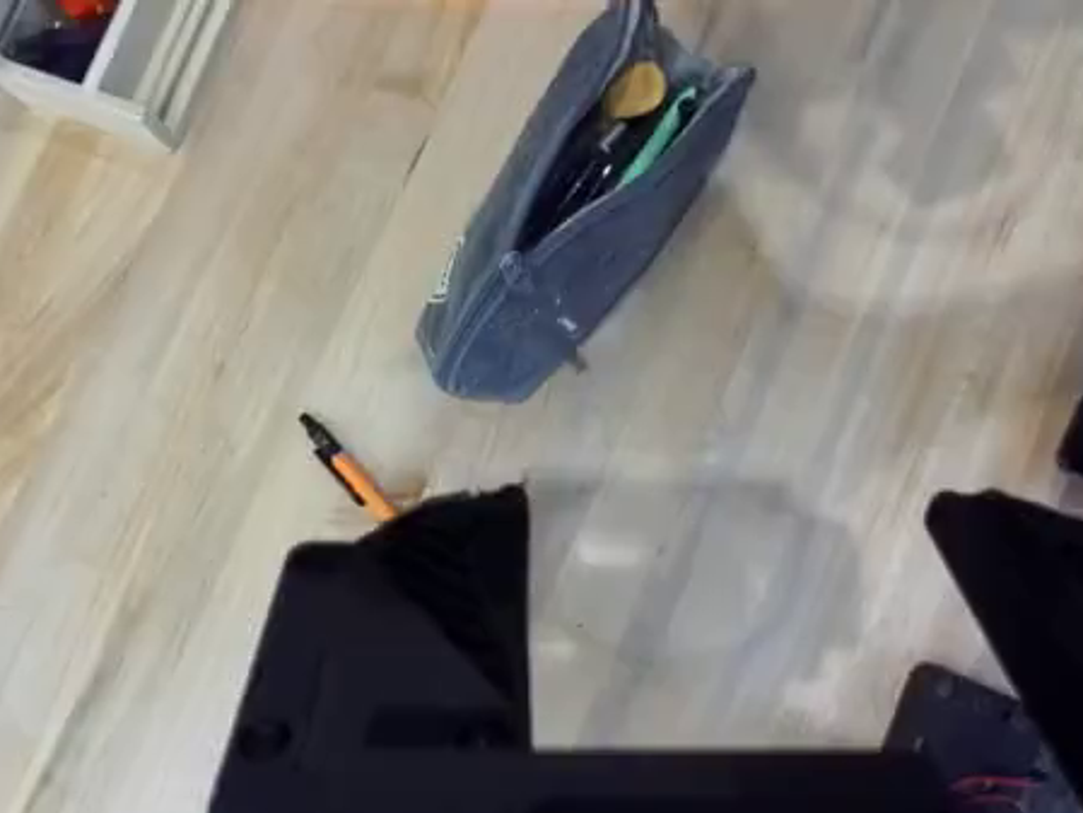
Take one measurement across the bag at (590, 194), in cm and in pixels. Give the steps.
Physical size ≈ 23.1 cm
Edges: (469, 396), (679, 47)
Size in pixels = √((679 − 469)² + (396 − 47)²) = 407 px
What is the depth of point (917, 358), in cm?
49.8
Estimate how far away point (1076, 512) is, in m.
0.479
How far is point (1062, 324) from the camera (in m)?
0.494
